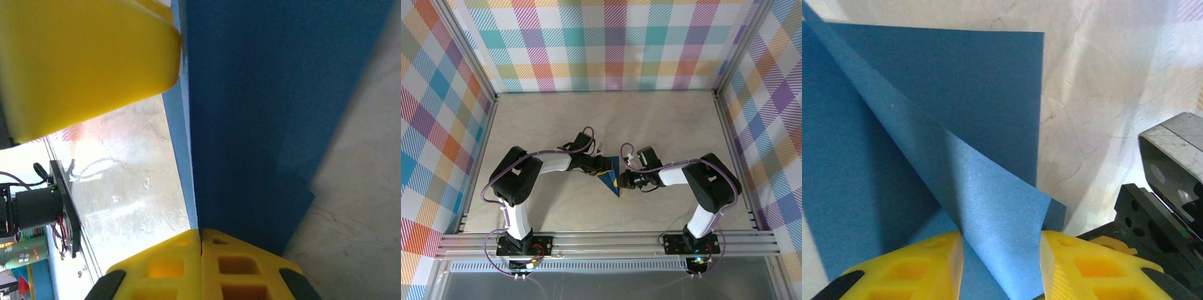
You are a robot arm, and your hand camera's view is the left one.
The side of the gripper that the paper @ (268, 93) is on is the right.
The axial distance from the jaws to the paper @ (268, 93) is 0.6 cm.
